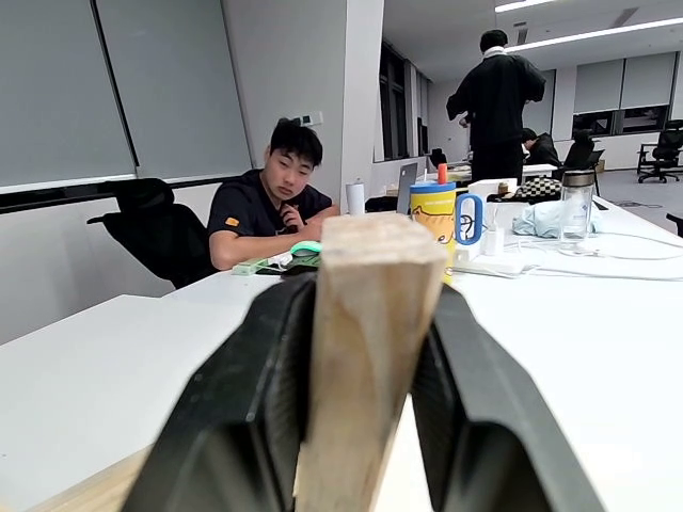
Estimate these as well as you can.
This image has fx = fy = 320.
Quick one: depth of the leg near (x=361, y=352)? Roughly is fine. Tell me briefly.
=> The range from the camera to the leg near (x=361, y=352) is 7 cm.
distance camera the point at (x=336, y=252)
Roughly is fine. Tell me briefly.
=> The distance between the lens and the point at (x=336, y=252) is 6 cm.
quick q: the point at (x=224, y=353) under 3 cm from the cam?
=> No
i need the depth for the point at (x=577, y=368)
Roughly is fine. Tell me briefly.
=> The depth of the point at (x=577, y=368) is 37 cm.
the camera and the point at (x=536, y=192) more than 65 cm apart?
=> Yes
quick q: the point at (x=447, y=342) under 3 cm from the cam?
=> No
Give me the range from the camera to the point at (x=280, y=323). Roughly is fine. Tell me briefly.
=> The distance from the camera to the point at (x=280, y=323) is 7 cm.
Please report the distance between the lens and the point at (x=667, y=328). Roughly is fine. Tell me briefly.
=> The camera sees the point at (x=667, y=328) at a depth of 43 cm.
